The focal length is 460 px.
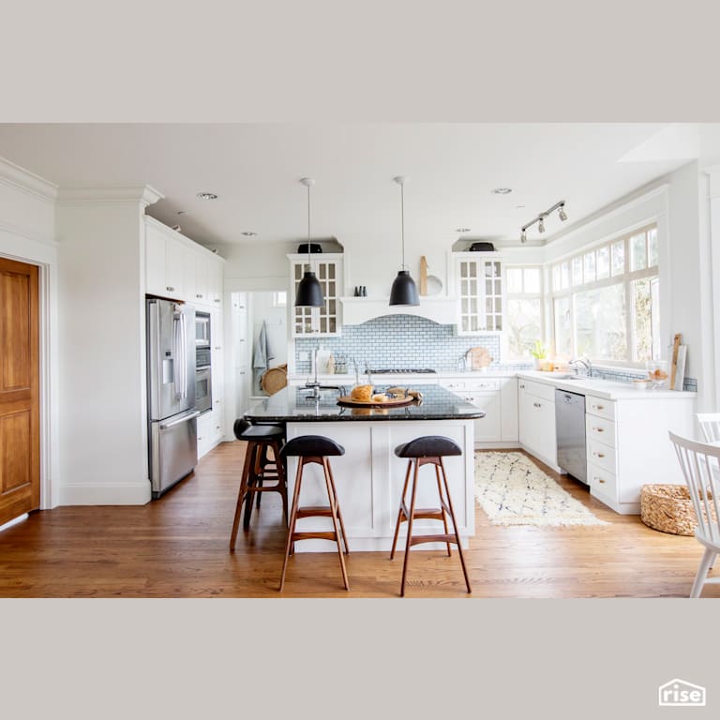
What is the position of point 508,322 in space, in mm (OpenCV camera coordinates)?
(2040, -521, 6363)

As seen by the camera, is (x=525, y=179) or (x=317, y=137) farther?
(x=525, y=179)

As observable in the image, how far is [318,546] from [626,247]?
3.98m

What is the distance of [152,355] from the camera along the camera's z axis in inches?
159

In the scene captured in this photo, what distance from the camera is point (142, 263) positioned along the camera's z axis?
13.0 feet

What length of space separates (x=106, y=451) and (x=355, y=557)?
95.7 inches

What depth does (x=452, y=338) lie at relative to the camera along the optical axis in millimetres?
6219

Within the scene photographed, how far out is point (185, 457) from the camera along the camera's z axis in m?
4.51

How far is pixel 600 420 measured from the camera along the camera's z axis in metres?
3.69

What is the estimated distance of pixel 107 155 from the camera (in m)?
3.21

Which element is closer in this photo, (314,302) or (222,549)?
(222,549)

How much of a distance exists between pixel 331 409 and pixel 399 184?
6.92ft

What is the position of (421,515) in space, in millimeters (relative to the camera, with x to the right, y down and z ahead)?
(348, 878, 2623)

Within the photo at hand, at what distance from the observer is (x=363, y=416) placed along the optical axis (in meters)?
2.69

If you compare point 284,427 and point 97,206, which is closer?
point 284,427

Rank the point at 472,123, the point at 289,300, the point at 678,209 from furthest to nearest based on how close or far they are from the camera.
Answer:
the point at 289,300 > the point at 678,209 > the point at 472,123

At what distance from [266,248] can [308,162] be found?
300 cm

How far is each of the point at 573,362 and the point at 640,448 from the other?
207 cm

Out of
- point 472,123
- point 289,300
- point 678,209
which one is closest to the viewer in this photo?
point 472,123

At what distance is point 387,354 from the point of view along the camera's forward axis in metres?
6.20

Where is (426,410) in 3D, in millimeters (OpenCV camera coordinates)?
(405, 307, 2840)

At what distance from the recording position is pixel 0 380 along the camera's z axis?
3424 millimetres

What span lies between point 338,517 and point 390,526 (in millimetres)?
380
